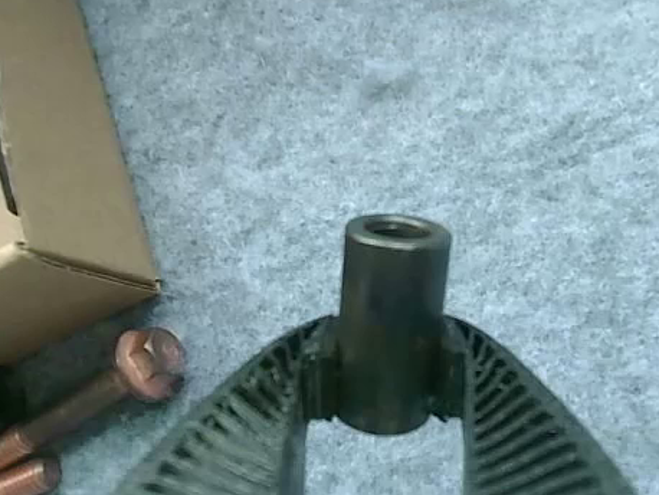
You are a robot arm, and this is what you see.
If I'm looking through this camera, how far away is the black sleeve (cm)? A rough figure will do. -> Roughly 10 centimeters
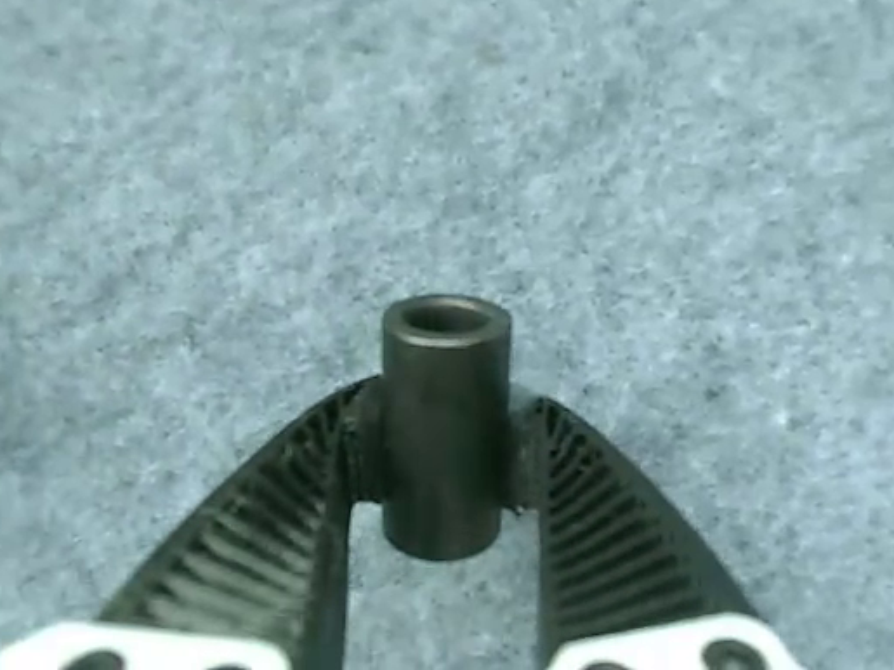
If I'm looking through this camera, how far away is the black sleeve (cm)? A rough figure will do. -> Roughly 10 centimeters
